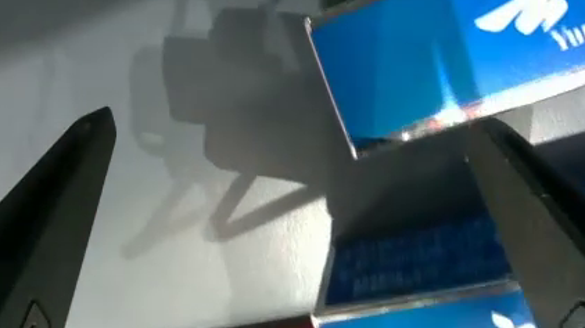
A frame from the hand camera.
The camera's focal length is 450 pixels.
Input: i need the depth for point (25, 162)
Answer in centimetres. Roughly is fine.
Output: 19 centimetres
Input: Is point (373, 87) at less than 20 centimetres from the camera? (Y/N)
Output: Y
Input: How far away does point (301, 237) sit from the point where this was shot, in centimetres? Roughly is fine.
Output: 17 centimetres
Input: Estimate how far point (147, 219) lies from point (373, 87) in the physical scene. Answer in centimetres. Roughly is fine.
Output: 11 centimetres
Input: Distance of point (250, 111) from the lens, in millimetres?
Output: 167 millimetres
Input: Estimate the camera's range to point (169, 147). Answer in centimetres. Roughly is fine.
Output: 18 centimetres
